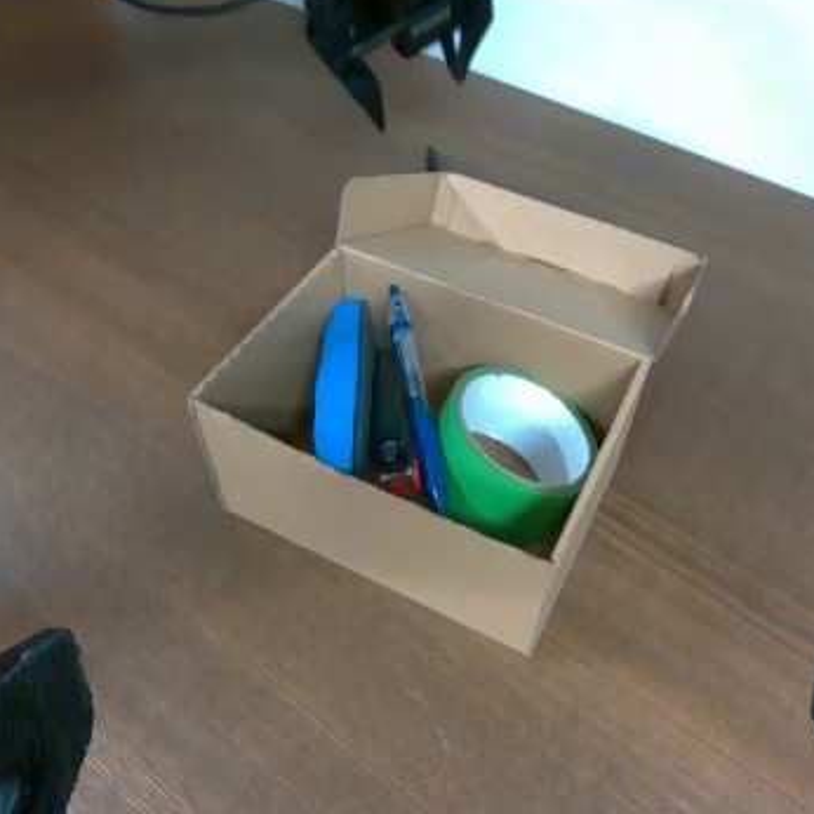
Would lining up on the blue pen at [403, 354] mean heading right? Answer: No
The blue pen at [403, 354] — how far ahead of the fingertips along the approach axis in m? Answer: 0.321 meters
